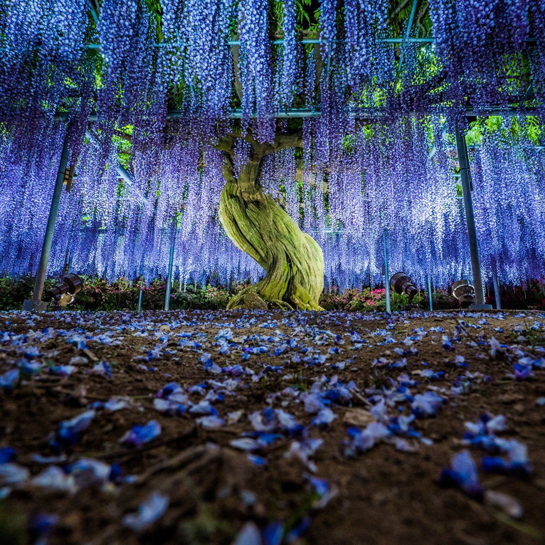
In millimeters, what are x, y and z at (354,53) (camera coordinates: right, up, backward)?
(1313, 3519, -4852)

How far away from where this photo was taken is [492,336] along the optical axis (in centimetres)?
244

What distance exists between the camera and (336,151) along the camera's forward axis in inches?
260

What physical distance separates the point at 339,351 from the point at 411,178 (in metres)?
5.90

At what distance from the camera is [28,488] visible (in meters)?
0.63

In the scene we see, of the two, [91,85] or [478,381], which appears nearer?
[478,381]

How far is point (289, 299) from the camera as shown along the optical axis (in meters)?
7.08

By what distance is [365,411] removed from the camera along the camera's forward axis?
1.25m

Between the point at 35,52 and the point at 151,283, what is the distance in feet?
28.1

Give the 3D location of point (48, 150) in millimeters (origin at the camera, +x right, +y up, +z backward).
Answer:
(-4436, 2411, -5984)

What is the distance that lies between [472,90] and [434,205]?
3098 mm

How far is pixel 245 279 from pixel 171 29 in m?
9.42

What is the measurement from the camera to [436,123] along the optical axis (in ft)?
20.1

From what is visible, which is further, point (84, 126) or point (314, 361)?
point (84, 126)

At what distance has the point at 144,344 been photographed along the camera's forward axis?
2.40m

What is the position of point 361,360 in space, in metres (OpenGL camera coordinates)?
(0.61, -0.60, -2.07)

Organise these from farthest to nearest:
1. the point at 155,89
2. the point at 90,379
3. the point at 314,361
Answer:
the point at 155,89 → the point at 314,361 → the point at 90,379

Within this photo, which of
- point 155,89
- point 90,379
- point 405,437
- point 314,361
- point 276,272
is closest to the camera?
point 405,437

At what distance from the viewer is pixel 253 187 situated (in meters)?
7.29

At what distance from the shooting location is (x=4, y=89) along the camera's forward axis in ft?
17.0

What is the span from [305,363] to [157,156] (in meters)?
6.24

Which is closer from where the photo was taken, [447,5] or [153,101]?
[447,5]

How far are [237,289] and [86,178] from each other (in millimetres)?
7340
